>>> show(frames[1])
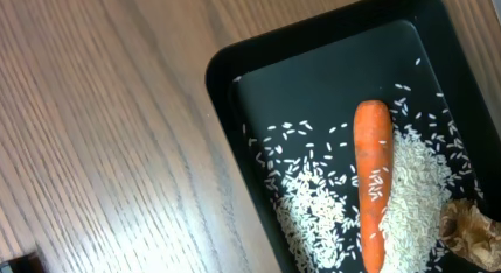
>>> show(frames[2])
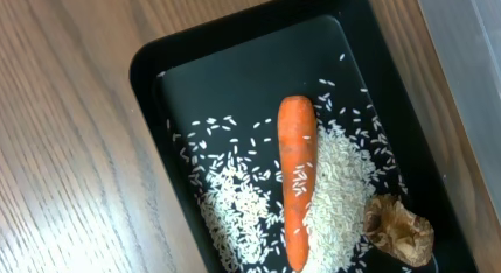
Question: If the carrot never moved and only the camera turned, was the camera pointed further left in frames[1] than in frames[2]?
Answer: yes

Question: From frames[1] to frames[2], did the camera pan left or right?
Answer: right

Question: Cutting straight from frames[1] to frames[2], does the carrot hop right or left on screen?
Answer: left

